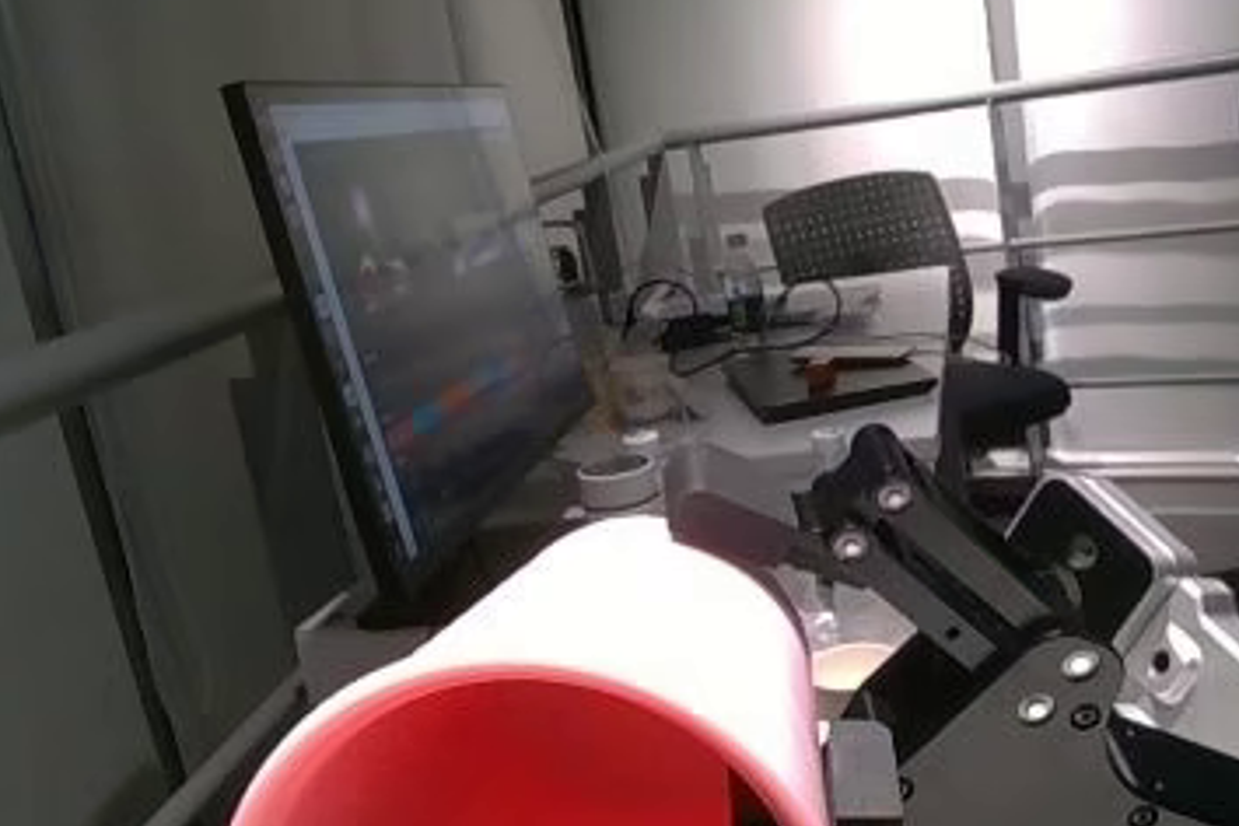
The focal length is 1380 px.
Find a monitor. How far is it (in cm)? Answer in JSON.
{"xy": [393, 187], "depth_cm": 109.2}
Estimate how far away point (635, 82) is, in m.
3.09
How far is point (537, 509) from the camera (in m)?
1.36
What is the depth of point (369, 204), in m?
1.03
